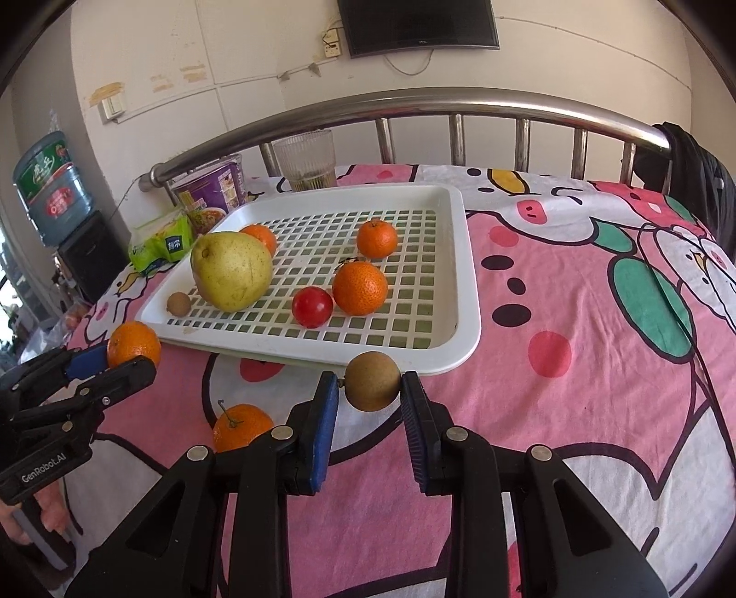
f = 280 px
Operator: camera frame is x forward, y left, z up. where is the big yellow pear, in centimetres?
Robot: [19.3, 10.0, 3.2]
